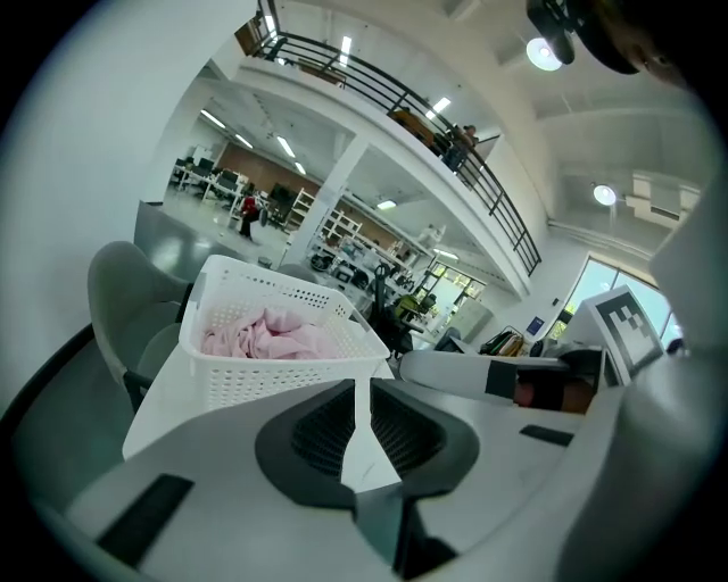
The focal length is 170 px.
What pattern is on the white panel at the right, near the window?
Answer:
Black and white squares
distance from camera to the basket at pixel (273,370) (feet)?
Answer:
0.6 feet
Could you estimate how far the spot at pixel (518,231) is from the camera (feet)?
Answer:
10.6 feet
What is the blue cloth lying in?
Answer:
The cloth is pink; it's in a white basket.
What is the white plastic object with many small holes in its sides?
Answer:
A basket
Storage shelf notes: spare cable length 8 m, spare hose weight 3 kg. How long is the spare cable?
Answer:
8 m
